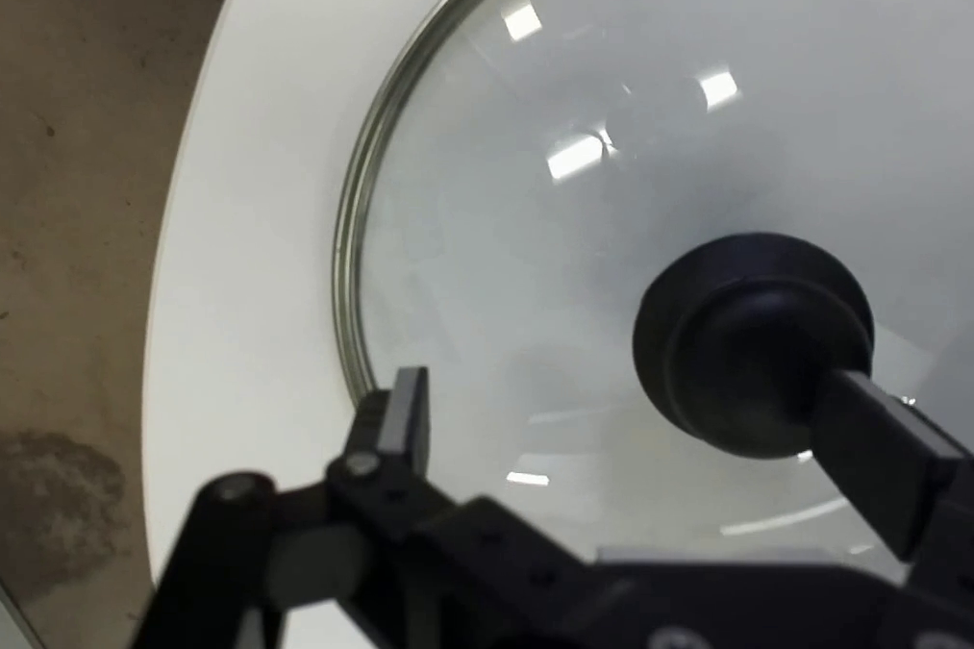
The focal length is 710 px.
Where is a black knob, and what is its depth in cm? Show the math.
Position in the image: (750, 351)
Endpoints: (680, 428), (824, 250)
Size in pixels = √((824 - 680)² + (428 - 250)²) = 229 px
True size ≈ 5.8 cm
Depth = focal length · true size / size in pixels = 710 · 5.8 / 229 = 18.0 cm
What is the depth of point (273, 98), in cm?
23.2
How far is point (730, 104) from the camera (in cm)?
20.8
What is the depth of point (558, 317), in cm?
23.5
